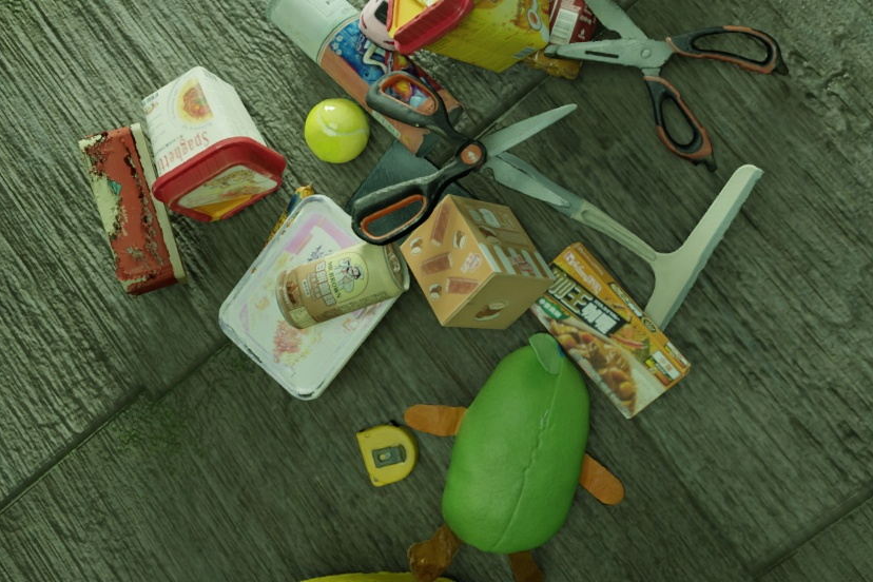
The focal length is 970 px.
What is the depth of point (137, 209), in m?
0.961
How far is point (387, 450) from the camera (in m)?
0.949
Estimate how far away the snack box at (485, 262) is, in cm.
89.1
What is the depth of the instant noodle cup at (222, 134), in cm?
98.7
